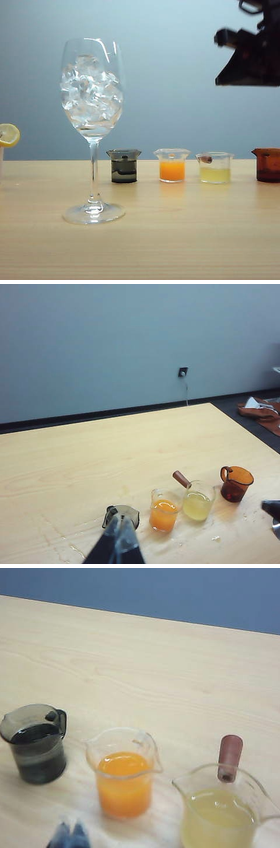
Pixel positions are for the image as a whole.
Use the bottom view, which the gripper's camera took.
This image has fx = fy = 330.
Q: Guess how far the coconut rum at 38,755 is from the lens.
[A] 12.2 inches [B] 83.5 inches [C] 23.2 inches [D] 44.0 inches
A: [A] 12.2 inches
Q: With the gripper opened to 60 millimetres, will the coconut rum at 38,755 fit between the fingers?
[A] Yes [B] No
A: [A] Yes
